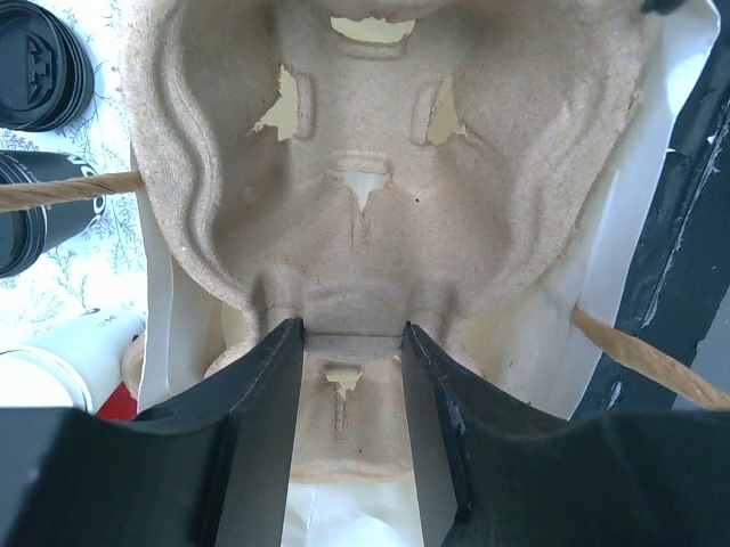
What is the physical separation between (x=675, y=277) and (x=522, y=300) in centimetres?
32.2

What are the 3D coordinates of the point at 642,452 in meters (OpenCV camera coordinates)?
(0.021, 0.013, 0.032)

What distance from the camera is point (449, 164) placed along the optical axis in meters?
0.139

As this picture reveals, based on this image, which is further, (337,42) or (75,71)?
(75,71)

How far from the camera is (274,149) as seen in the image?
0.431ft

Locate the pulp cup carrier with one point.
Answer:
(375, 171)

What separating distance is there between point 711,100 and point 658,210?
0.277ft

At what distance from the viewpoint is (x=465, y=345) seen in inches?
6.01

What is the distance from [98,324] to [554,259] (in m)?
0.379

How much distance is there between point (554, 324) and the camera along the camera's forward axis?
0.128 metres

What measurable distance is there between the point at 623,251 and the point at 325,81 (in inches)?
3.62

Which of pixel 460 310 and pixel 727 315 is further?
pixel 727 315

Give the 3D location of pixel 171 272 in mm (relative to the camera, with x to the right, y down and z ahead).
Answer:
(-52, -1, 127)

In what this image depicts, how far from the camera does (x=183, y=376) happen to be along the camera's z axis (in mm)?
147

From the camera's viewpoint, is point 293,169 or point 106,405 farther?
point 106,405

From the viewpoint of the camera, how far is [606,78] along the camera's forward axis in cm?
8.9

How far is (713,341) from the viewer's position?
390mm

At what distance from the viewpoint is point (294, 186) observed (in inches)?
5.51
